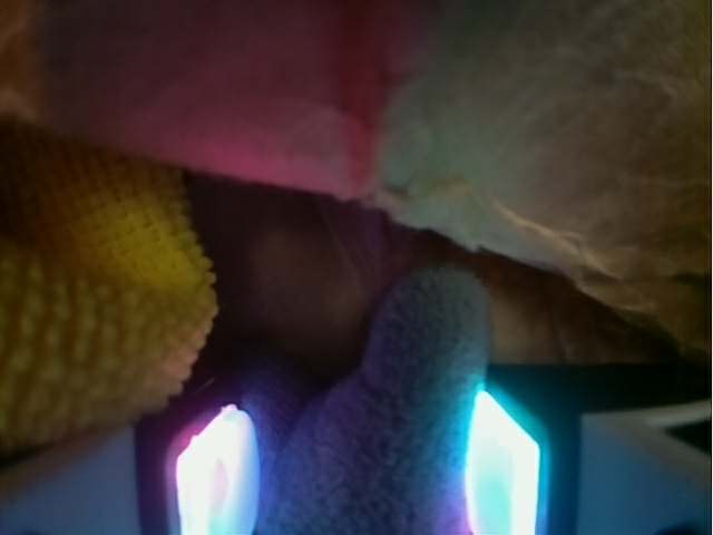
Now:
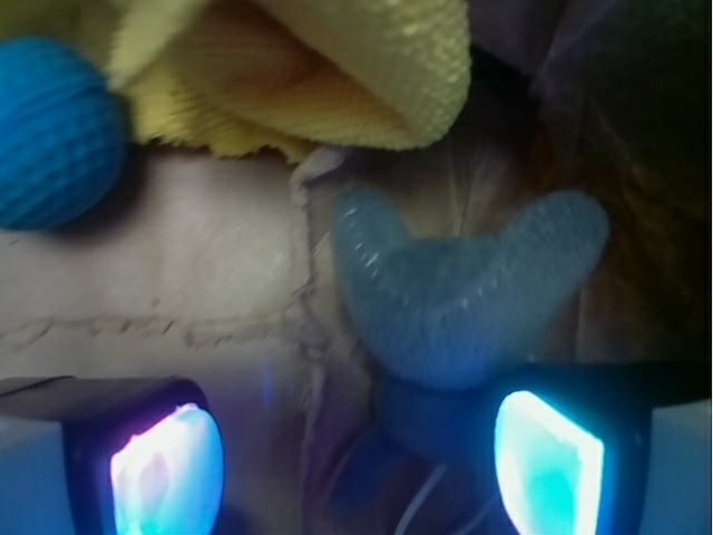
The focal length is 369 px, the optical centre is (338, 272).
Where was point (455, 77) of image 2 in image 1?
moved
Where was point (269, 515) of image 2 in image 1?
out of view
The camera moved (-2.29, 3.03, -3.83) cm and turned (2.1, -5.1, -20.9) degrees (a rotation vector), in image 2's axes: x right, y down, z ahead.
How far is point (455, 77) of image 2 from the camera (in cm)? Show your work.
Match in image 1: it moved, so can't triangulate
Estimated depth ≈ 6.2 cm
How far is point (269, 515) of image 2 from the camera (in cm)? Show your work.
Match in image 1: out of view, so can't triangulate
Estimated depth ≈ 9.6 cm
